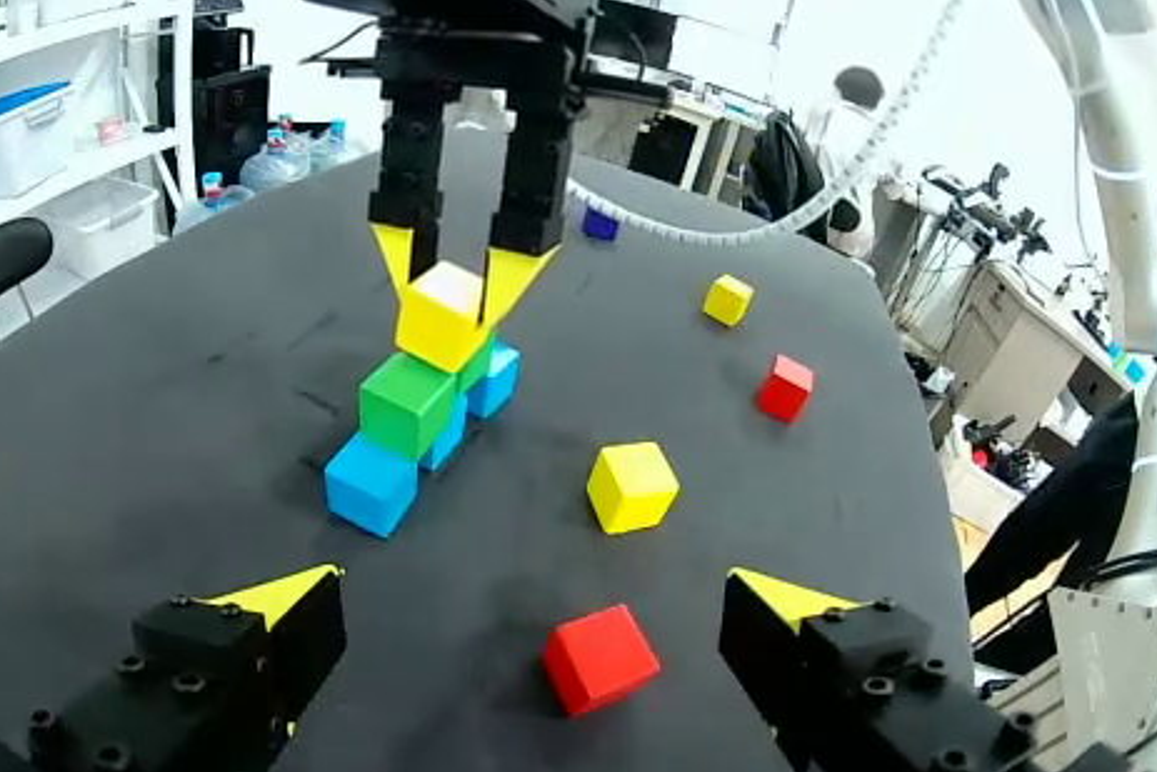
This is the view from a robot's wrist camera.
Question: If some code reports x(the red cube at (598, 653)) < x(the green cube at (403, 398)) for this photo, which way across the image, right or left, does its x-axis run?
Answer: left

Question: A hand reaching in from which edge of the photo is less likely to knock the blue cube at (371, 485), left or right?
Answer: right

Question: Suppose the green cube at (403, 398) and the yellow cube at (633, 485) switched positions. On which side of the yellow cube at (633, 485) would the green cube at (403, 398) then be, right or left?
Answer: right

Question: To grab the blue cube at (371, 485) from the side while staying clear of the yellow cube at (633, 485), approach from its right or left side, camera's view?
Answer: left

